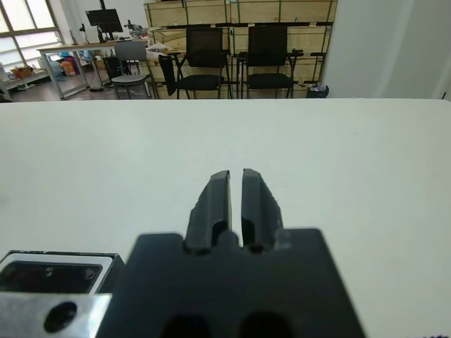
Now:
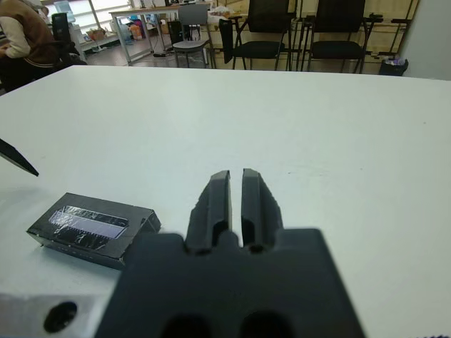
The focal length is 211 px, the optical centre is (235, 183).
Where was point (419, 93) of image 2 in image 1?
[344, 110]
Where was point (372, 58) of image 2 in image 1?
[300, 87]
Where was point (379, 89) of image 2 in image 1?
[313, 110]
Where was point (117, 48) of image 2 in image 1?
[47, 85]
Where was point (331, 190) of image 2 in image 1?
[293, 199]
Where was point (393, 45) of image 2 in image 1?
[314, 75]
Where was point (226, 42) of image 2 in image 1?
[168, 76]
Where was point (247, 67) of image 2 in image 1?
[191, 98]
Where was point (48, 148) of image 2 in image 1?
out of view
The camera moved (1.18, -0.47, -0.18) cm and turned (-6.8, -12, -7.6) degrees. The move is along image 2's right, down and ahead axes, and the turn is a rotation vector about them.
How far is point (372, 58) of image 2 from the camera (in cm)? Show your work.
Match in image 1: (300, 87)
Lens distortion: small
With the camera's turn undone = (300, 87) rotated by (6.8, 12, 7.6) degrees = (376, 57)
Shift in x = 376 - 372 = 4 px, too small to triangulate
Depth ≈ 215.4 cm
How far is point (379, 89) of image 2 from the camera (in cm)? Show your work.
Match in image 1: (313, 110)
Lens distortion: small
With the camera's turn undone = (313, 110) rotated by (6.8, 12, 7.6) degrees = (387, 86)
Shift in x = 387 - 379 = 8 px, too small to triangulate
Depth ≈ 45.7 cm
